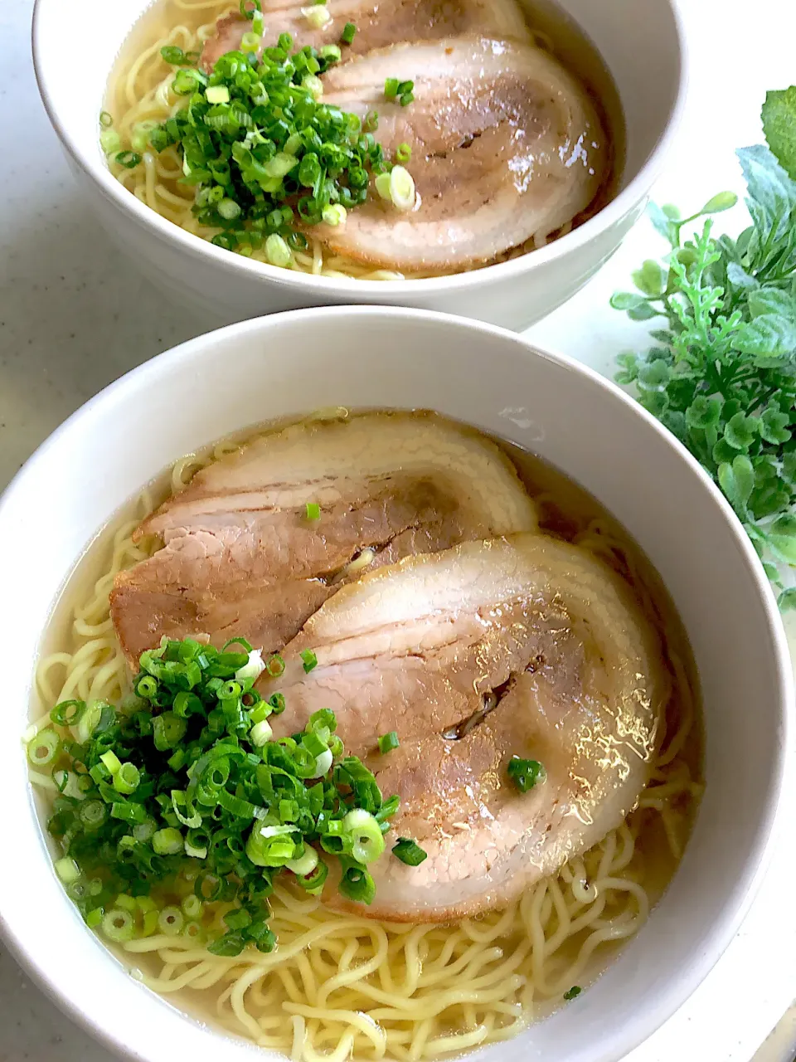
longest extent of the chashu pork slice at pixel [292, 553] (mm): 100
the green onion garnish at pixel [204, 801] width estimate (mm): 77
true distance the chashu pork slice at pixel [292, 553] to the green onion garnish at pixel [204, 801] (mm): 72
